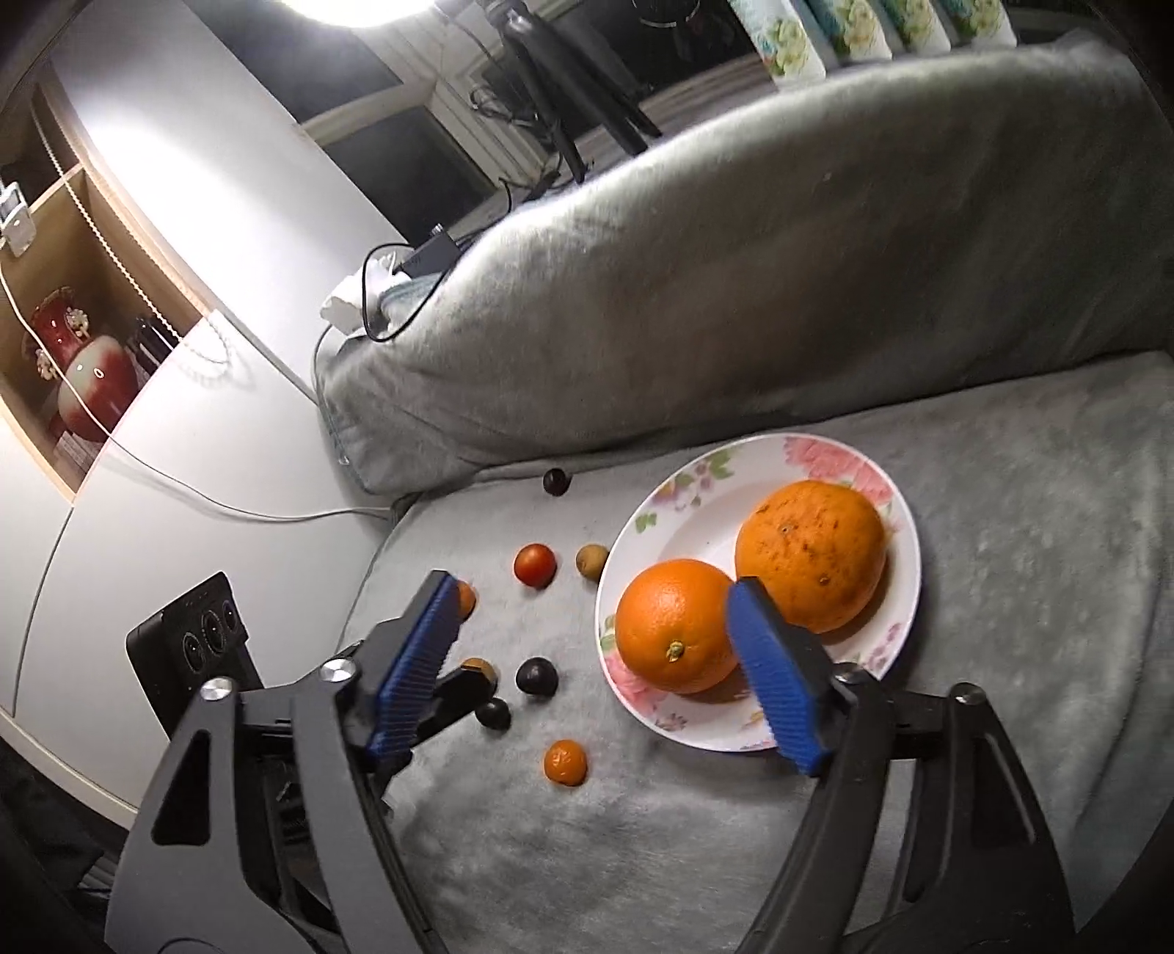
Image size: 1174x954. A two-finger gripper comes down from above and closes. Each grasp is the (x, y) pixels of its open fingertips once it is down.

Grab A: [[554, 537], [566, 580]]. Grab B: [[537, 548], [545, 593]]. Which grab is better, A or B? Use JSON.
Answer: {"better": "B", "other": "slips"}

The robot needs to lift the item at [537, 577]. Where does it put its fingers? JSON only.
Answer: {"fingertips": [[507, 592], [574, 539]]}

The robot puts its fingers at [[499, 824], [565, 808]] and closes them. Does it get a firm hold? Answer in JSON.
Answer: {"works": false, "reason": "misses"}

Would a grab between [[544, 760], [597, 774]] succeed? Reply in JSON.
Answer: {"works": true}

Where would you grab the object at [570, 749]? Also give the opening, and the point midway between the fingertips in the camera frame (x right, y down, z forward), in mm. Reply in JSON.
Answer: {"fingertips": [[555, 718], [585, 811]], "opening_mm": 66, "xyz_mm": [-12, 175, 221]}

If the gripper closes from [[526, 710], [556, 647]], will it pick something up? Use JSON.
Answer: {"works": true}

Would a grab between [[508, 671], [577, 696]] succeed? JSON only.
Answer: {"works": true}

